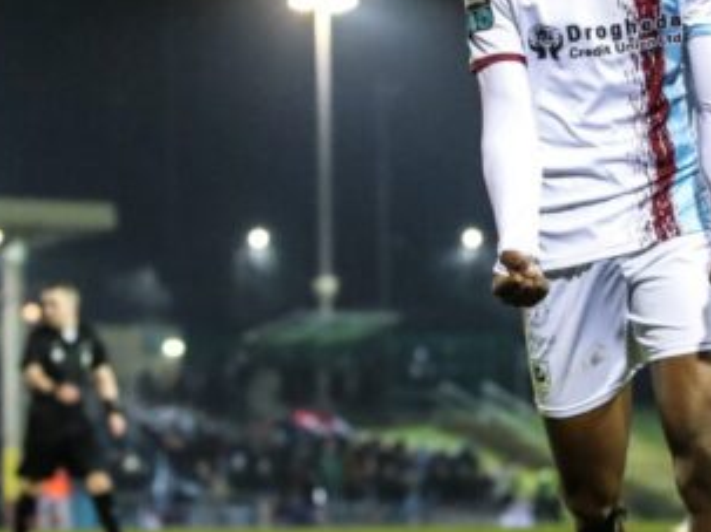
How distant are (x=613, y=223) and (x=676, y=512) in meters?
44.9

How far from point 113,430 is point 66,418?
59 centimetres

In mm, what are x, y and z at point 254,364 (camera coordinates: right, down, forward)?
(-2084, 2043, 55361)

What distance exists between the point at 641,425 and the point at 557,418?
5023 centimetres

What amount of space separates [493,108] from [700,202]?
69 centimetres

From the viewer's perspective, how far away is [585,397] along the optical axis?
7.74 m

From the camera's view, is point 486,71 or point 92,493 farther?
point 92,493

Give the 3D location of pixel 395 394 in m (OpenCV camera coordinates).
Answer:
(0.86, 2.75, 56.58)

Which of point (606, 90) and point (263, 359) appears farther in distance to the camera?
point (263, 359)

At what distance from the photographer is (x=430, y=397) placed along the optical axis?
56.8 meters

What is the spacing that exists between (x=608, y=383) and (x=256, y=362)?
4755cm

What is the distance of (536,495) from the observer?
46.4 m

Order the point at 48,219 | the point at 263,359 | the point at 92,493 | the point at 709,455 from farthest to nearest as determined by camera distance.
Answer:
the point at 263,359 → the point at 48,219 → the point at 92,493 → the point at 709,455

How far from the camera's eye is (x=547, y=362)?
7.77 m

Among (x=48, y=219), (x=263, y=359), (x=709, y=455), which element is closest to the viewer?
(x=709, y=455)

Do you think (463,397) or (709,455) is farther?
(463,397)

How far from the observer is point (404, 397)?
56.6 meters

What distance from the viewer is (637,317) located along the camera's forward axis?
763 cm

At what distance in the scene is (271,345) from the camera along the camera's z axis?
5466 cm

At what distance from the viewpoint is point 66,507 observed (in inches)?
1726

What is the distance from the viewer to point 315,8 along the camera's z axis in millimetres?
49118

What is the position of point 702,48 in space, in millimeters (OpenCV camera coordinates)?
(995, -625, 7519)

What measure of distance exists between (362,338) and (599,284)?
151ft
